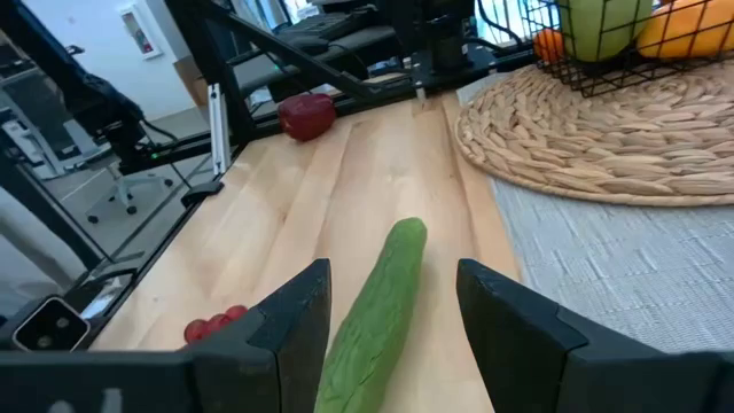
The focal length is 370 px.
Operator: With y measured upward from the image's bottom edge, is the y of the green pear greater than the y of the cucumber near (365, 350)?
A. no
B. yes
Robot: B
Operator: Taking the top-left corner as the origin, which would have the minimum y pixel coordinate, the cucumber or the green pear?
A. the green pear
B. the cucumber
Robot: A
Operator: If the gripper were directly over the cucumber but should be over the green pear, which way should it shift to correct the error, right or left?
A. left
B. right
Robot: B
Operator: If a tool sweeps the green pear rightward in the camera image, does the green pear get closer to the cucumber?
A. yes
B. no
Robot: B
Operator: If a depth cutoff kept only the closer of the cucumber and the green pear, would the cucumber be cut out?
A. no
B. yes
Robot: A
